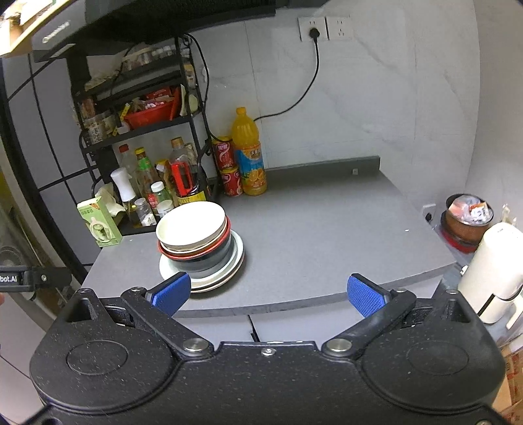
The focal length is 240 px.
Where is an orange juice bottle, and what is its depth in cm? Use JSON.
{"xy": [245, 136], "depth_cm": 67.9}
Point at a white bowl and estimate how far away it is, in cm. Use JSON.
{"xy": [193, 225], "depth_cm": 47.5}
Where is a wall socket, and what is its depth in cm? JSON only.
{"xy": [306, 24], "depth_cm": 55.3}
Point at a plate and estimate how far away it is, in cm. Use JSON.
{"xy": [166, 266], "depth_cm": 50.3}
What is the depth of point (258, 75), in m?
0.651
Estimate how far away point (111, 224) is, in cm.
64.8
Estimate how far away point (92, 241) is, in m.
1.004
